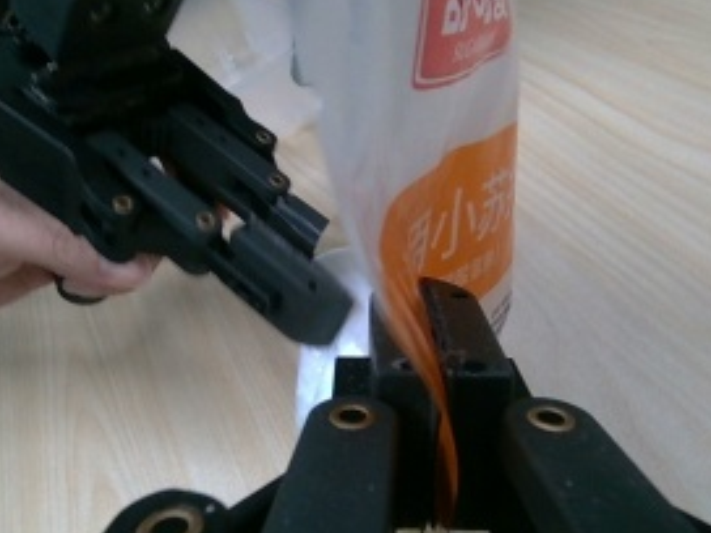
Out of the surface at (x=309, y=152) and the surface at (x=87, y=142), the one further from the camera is the surface at (x=309, y=152).
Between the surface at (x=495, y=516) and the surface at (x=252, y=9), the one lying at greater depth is the surface at (x=252, y=9).
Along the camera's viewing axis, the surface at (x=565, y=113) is 30 cm out.
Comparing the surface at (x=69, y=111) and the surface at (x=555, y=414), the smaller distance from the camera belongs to the surface at (x=555, y=414).
